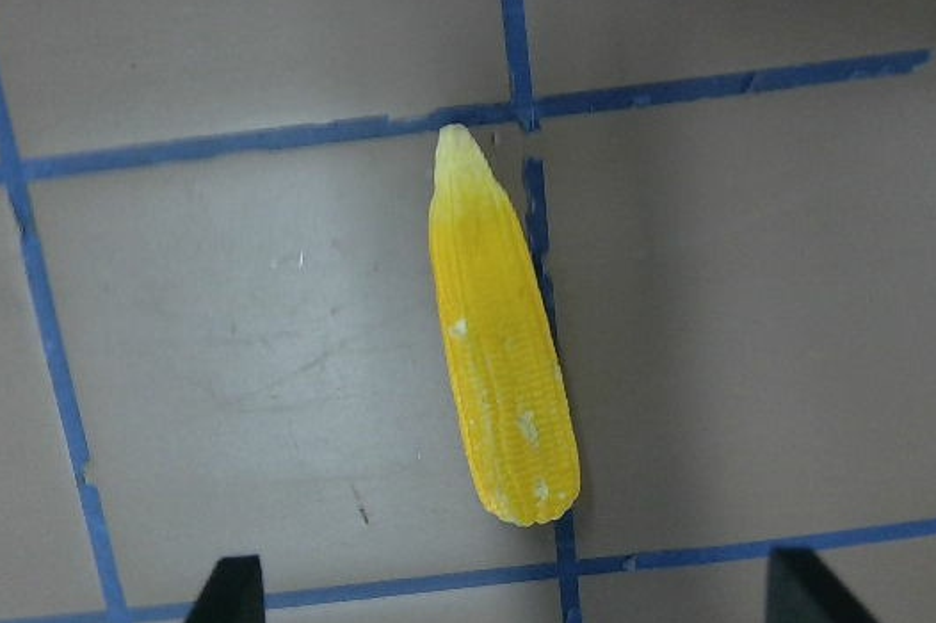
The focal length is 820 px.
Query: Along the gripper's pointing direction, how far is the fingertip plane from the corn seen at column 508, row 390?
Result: 0.19 m
